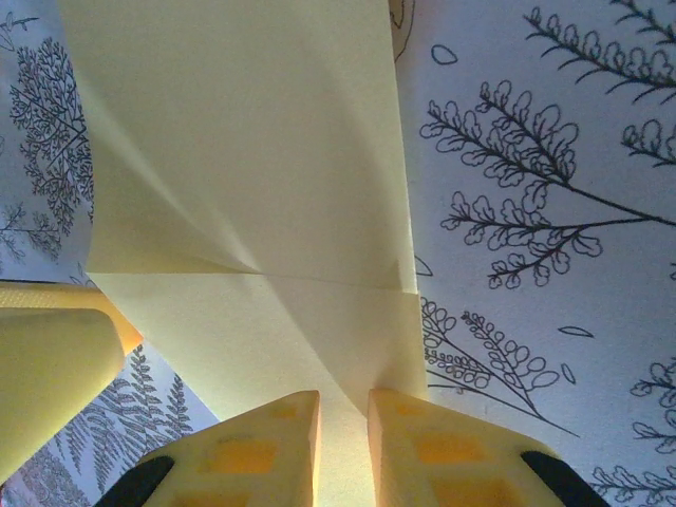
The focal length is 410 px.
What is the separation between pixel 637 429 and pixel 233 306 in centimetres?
8.6

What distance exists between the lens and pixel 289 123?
83mm

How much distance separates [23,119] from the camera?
136mm

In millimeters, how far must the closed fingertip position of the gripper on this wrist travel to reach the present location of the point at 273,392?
23

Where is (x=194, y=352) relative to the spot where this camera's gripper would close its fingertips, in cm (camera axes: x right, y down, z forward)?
(-4.2, -0.8, 2.3)

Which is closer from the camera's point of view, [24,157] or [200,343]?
[200,343]

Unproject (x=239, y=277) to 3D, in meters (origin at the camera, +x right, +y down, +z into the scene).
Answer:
(-0.025, 0.006, 0.101)

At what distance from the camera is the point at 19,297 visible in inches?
4.46

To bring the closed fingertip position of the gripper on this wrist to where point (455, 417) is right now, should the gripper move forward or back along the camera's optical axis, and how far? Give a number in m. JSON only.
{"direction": "back", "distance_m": 0.019}

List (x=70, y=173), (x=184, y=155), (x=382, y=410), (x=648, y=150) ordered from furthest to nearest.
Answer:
(x=70, y=173) > (x=184, y=155) > (x=382, y=410) > (x=648, y=150)

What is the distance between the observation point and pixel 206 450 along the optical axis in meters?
0.065

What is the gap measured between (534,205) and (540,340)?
0.024m

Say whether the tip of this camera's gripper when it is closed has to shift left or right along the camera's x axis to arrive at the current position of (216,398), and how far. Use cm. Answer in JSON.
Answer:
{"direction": "left", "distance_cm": 3.8}

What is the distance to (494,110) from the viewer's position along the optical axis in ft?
0.217

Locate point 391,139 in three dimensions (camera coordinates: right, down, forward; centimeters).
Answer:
(0.9, -2.1, 7.5)

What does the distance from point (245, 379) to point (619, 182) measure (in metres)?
0.094

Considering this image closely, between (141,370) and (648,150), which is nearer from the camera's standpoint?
(648,150)

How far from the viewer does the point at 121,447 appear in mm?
163

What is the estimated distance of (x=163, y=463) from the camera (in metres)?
0.061

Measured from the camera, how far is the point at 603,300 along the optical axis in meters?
0.065

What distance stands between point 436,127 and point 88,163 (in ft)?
0.354

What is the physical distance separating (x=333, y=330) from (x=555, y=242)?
4.8cm

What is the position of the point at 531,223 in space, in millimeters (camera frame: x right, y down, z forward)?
(31, -5, 68)

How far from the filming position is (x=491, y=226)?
2.80 inches

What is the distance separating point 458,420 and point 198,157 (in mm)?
80

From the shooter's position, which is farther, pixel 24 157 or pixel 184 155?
pixel 24 157

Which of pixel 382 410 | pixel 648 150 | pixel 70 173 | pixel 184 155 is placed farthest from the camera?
pixel 70 173
